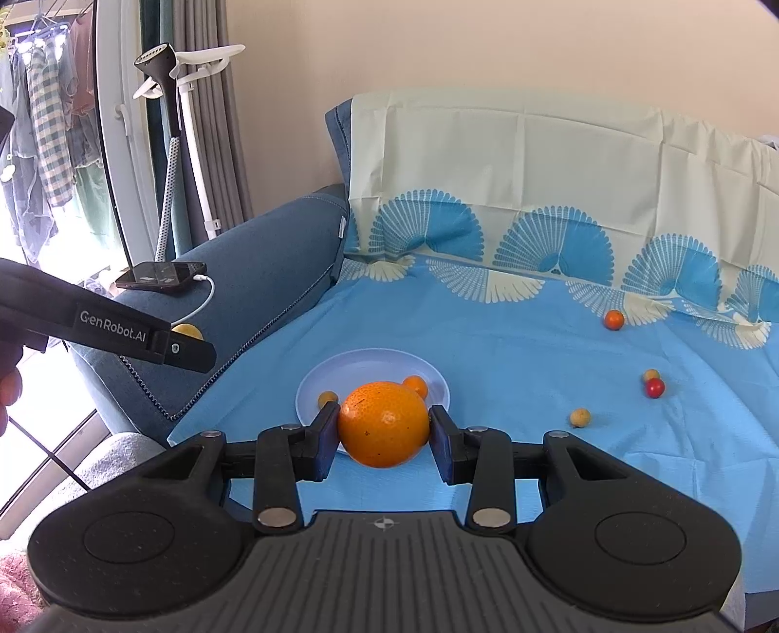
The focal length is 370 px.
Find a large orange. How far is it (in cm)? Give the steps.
Position in the image: (382, 418)
Opposite edges: (338, 424), (428, 424)
Apparent span = 428 - 338 = 90 px
True span ~ 3.1 cm
Depth = focal length * true span / apparent span = 370 * 3.1 / 90 = 12.7 cm
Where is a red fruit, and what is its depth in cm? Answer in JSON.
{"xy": [653, 387], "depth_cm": 42.4}
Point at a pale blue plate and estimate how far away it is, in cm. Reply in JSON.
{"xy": [344, 372], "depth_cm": 51.4}
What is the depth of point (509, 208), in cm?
70.2
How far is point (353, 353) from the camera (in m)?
0.528
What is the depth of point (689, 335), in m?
0.522
